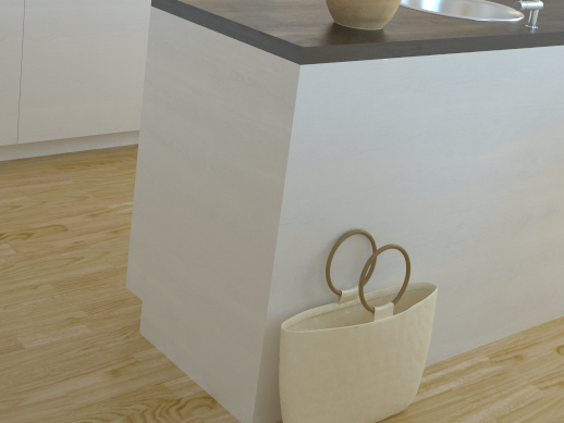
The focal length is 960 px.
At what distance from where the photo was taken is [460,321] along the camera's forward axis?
9.20 ft

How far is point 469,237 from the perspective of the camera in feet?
8.81

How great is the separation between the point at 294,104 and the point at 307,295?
0.50 meters

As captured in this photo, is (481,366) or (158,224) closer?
(158,224)

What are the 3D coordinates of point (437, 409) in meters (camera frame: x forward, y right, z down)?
(2.58, 0.40, 0.51)

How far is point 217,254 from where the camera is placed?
7.82 feet

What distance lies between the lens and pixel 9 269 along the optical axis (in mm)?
2973

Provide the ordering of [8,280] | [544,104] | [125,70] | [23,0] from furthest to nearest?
[125,70], [23,0], [8,280], [544,104]

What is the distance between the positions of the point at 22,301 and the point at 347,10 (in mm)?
1288

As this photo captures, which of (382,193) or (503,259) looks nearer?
(382,193)

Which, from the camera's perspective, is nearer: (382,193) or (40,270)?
(382,193)

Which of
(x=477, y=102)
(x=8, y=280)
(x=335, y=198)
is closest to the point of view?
(x=335, y=198)

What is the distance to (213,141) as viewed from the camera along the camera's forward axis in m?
2.32

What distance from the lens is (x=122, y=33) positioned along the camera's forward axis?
3.83 metres

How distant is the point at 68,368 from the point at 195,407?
35 centimetres

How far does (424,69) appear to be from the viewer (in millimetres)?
2305

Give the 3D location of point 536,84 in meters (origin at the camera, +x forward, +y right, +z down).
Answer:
(2.63, 0.69, -0.35)

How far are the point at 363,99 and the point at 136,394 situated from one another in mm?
932

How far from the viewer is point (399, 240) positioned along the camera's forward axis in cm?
249

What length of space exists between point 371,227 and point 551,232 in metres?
0.81

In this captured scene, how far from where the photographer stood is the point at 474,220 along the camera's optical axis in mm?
2670

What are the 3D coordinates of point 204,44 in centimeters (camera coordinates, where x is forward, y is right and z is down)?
(230, -19, -40)

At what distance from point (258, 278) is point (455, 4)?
1230 mm
